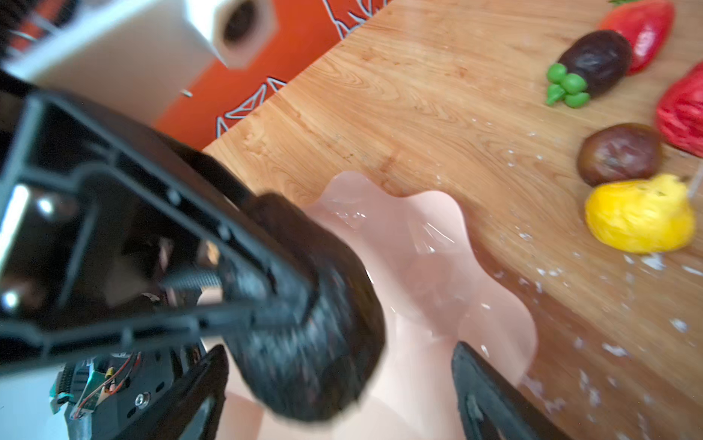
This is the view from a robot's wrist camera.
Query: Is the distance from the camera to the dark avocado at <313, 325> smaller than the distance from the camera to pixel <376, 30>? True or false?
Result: true
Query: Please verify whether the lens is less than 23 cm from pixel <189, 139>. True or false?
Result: false
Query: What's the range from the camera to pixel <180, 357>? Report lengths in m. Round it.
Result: The camera is 0.28 m from pixel <180, 357>.
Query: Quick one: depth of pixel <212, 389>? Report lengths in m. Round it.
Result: Its depth is about 0.08 m.
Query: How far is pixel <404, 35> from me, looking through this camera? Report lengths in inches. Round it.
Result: Maybe 19 in.
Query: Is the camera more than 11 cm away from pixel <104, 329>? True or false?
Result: false
